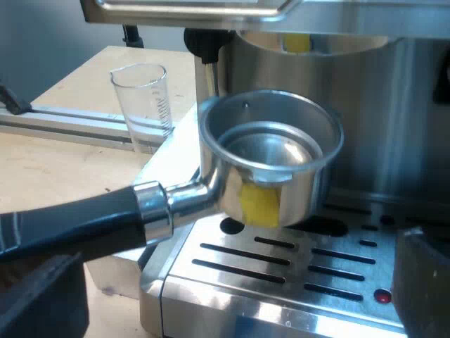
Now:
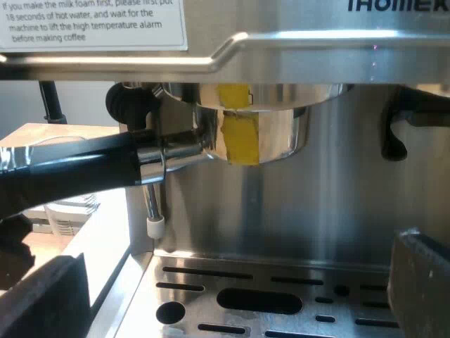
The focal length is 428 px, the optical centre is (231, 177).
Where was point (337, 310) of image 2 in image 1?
[380, 237]
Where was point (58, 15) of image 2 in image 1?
out of view
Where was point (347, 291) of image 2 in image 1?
[393, 221]
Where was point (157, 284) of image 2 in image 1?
hidden
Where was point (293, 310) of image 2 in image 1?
[339, 234]
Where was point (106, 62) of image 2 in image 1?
[189, 11]
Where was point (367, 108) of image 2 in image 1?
[432, 50]
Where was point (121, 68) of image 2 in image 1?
[201, 17]
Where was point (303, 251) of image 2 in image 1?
[355, 183]
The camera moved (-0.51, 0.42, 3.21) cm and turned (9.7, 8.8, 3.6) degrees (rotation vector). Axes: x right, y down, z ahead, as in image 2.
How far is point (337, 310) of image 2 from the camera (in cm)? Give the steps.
Same point in image 1: (380, 237)
Lens distortion: small
Without the rotation = (380, 237) rotated by (-9.7, -8.8, -3.6) degrees = (319, 302)
Parallax in x = 319 − 337 = -18 px
Pixels from centre = 319 − 231 = 88 px
Depth = (focal length × move right − pixels from centre × move ahead) ÷ parallax = (428 × (-0.51) − 88 × 3.21) ÷ (-18) = (-218.28 − 282.48) ÷ (-18) = -500.76 ÷ (-18) = 27.8 cm
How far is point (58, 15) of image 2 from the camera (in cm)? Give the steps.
Same point in image 1: out of view, so can't triangulate
Depth ≈ 14.7 cm
